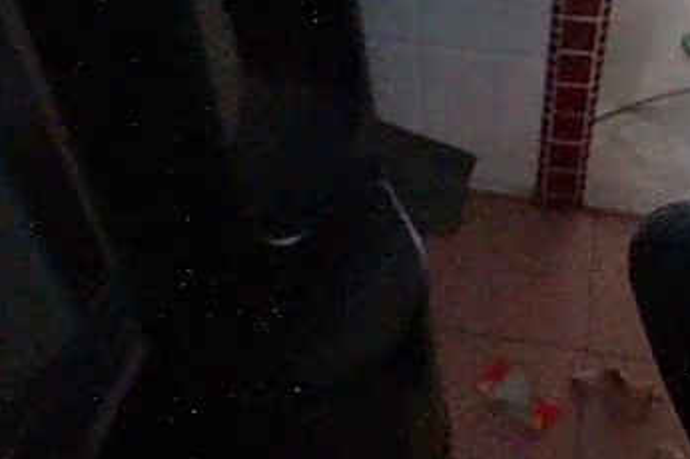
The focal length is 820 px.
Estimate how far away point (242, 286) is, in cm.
6.4
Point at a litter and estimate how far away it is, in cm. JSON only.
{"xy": [505, 382], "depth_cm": 98.6}
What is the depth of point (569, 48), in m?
1.074
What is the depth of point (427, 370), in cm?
7.3
